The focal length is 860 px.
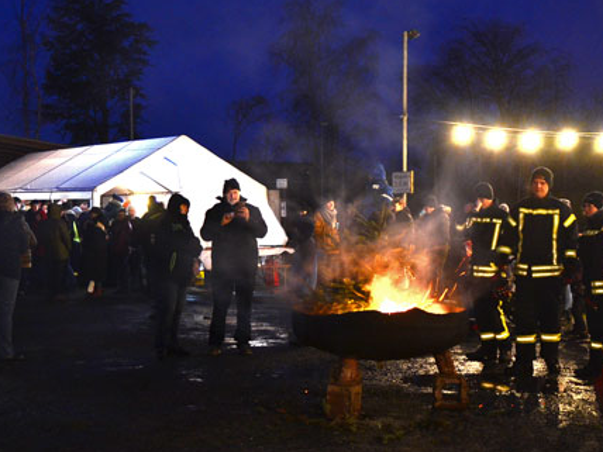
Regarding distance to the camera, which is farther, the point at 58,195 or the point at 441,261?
the point at 58,195

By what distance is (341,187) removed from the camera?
39.0 meters

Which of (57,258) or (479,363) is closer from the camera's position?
(479,363)

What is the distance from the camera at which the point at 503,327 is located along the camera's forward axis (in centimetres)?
873

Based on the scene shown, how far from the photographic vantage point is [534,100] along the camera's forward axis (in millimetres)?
36784

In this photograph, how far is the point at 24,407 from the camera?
6770 millimetres

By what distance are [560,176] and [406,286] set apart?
1962cm

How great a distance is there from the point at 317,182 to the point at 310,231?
30.2 m

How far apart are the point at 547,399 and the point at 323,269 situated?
7.12ft

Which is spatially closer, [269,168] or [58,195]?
[58,195]

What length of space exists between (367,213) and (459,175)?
28118 mm

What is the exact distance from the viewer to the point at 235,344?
10.0 m

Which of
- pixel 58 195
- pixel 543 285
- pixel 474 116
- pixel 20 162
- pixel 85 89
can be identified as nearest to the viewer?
pixel 543 285

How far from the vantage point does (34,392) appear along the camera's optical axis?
291 inches

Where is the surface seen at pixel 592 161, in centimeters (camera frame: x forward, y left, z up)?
(2429, -813, 181)

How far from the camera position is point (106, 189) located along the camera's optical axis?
2100cm

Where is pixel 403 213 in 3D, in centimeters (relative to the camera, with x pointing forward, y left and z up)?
(1267, -150, 19)

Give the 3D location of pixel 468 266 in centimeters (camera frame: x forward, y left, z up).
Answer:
(1034, -199, -49)

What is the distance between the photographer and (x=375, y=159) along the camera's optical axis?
33.5 metres

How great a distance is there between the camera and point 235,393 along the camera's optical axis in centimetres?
735

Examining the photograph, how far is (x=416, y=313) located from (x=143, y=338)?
5.26 m

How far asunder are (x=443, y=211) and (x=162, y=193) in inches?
459

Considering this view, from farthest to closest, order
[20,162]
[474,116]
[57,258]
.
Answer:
[474,116], [20,162], [57,258]
